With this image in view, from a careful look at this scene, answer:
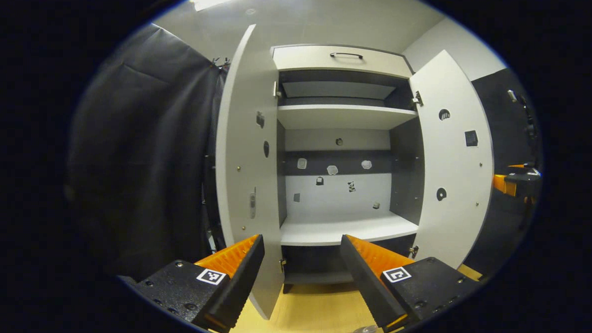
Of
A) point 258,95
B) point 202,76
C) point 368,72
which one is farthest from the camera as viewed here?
point 202,76

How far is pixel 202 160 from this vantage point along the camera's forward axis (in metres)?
0.700

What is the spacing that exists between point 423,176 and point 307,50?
0.608 meters

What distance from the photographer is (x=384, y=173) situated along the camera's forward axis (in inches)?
24.27

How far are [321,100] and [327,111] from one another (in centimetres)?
25.8

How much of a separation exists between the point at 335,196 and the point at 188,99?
0.858 meters

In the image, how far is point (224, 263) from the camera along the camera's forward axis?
0.085 metres

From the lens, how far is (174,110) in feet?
1.606

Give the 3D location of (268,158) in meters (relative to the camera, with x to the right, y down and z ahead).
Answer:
(-0.059, -0.019, 0.337)

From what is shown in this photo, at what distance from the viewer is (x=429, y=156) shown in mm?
345

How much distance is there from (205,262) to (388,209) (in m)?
0.734

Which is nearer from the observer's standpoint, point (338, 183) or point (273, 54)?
point (273, 54)

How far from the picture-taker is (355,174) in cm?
63.8

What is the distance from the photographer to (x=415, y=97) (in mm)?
371

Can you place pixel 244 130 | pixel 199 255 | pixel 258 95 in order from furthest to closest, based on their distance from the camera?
pixel 199 255 → pixel 258 95 → pixel 244 130

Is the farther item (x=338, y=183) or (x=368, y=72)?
(x=338, y=183)

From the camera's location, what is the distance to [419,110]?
0.366 meters

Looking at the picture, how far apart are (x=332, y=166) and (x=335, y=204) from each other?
0.611ft

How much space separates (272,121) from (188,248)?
2.232 ft

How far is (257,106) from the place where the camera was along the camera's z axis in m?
0.261

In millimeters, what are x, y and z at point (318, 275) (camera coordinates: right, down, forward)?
(73, 423, 420)

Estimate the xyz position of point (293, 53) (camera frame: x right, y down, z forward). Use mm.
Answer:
(-16, -437, 417)

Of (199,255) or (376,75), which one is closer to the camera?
(376,75)
